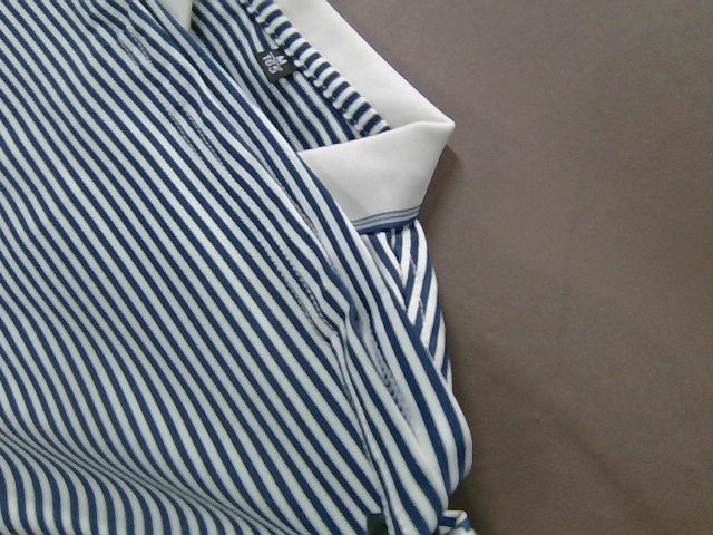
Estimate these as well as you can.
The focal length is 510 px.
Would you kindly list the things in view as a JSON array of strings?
["striped garment", "collar", "size label", "plain surface"]
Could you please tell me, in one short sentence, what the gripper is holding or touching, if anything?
No gripper is visible in the photo, so nothing can be seen being held or touched.
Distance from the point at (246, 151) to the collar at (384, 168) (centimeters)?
6 cm
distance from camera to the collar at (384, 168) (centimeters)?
22 cm
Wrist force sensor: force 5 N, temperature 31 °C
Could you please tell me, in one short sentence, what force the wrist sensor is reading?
The wrist sensor is reading a force of 5 N.
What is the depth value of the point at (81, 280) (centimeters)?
24 cm
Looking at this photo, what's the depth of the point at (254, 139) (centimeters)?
22 cm
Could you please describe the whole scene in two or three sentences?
A blue and white striped garment with a white collar lies on a plain brownish-grey surface. It fills the left side of the view, with some folds in the fabric and a small dark label inside the neck. The right side of the surface is empty.
